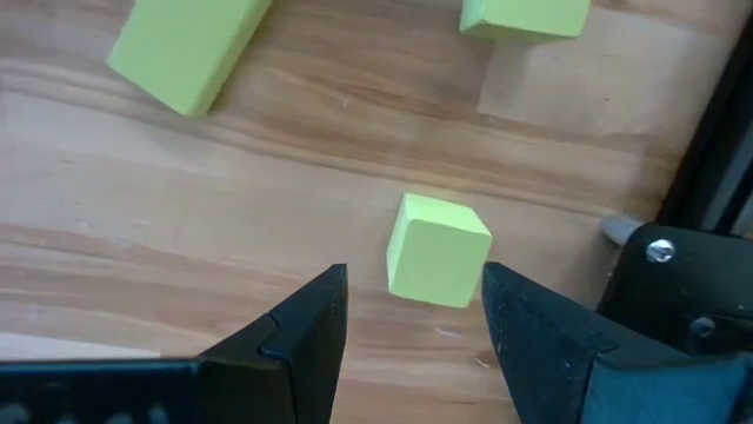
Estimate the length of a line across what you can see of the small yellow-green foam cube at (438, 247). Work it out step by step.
Actual size ≈ 4.0 cm
Edges: (424, 302), (450, 203)
Size in pixels = √((450 − 424)² + (302 − 203)²) = 102 px
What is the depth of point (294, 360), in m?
0.060
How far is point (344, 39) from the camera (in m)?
0.141
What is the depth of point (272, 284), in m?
0.171
